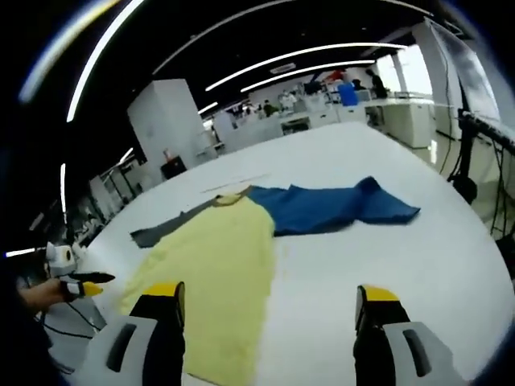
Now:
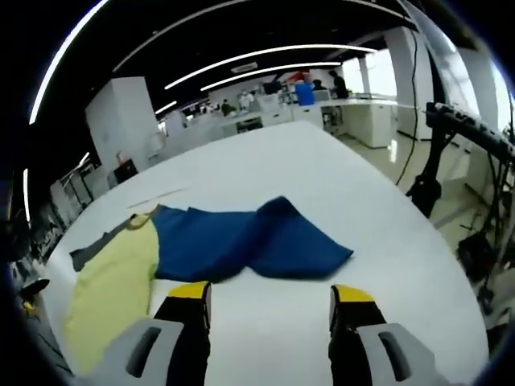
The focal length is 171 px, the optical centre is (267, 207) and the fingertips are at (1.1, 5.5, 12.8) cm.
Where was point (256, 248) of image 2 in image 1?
[360, 208]
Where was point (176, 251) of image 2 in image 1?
[290, 215]
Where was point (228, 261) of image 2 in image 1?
[342, 218]
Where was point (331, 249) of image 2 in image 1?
[406, 208]
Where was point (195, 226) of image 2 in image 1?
[300, 199]
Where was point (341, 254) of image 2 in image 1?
[413, 211]
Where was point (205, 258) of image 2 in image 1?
[322, 217]
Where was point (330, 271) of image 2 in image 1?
[409, 220]
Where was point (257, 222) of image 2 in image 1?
[357, 193]
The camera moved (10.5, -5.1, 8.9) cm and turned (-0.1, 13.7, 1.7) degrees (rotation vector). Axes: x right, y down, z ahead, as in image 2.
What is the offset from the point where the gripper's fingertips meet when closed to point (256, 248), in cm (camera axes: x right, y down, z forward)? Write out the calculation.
Match in image 1: (360, 208)
Lens distortion: too large to triangulate
Depth by eye ~ 19.6 cm
Right of the camera = (x - centre x) * depth / focal length = (256 - 267) * 19.6 / 171 = -1.3 cm
Down from the camera = (y - centre y) * depth / focal length = (248 - 207) * 19.6 / 171 = 4.7 cm
Offset = (right, down, depth) - fingertips = (-1.3, 4.7, 19.6) - (1.1, 5.5, 12.8) = (-2.4, -0.8, 6.8) cm
Between the fingers? no
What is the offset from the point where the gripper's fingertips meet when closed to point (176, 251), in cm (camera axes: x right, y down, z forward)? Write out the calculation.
Match in image 1: (290, 215)
Lens distortion: too large to triangulate
Depth by eye ~ 22.7 cm
Right of the camera ~ -13.7 cm
Down from the camera ~ 6.7 cm
Offset = (right, down, depth) - fingertips = (-13.7, 6.7, 22.7) - (1.1, 5.5, 12.8) = (-14.8, 1.2, 9.9) cm
Between the fingers? no
